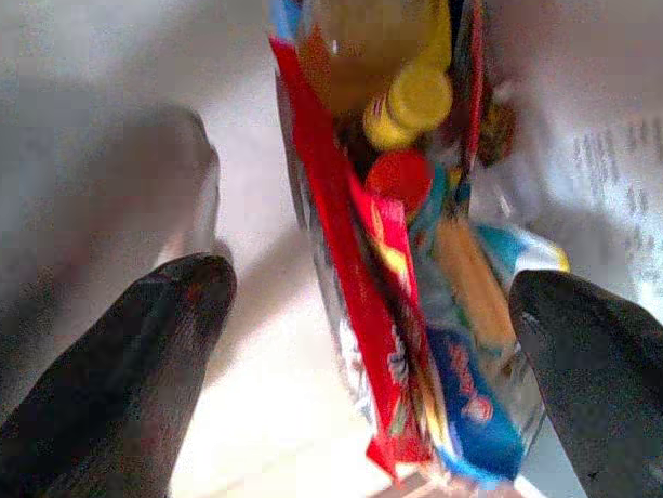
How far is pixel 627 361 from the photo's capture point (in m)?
0.067

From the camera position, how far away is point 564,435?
0.267 ft

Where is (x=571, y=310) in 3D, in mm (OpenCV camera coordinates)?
(43, 11, 80)

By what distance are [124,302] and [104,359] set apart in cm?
1.2

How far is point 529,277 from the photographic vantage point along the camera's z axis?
0.314 ft

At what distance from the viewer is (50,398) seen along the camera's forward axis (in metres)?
0.059

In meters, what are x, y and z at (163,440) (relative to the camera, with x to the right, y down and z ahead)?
(-0.027, 0.030, 0.070)

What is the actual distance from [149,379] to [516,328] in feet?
0.257

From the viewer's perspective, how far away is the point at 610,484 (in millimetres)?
70

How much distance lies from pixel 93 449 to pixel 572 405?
7.7 cm

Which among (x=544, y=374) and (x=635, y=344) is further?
(x=544, y=374)

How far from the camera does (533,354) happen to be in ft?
0.306

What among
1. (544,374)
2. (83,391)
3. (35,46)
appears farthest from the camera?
(35,46)

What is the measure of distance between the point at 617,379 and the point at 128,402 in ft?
0.238

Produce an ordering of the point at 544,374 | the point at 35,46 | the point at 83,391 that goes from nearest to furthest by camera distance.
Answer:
the point at 83,391 → the point at 544,374 → the point at 35,46

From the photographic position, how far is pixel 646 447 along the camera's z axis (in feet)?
0.205

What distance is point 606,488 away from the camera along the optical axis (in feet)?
0.230

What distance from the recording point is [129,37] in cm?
48.6

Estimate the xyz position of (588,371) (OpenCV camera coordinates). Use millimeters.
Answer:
(44, 21, 75)

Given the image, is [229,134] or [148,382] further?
[229,134]

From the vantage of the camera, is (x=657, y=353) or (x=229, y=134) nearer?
(x=657, y=353)
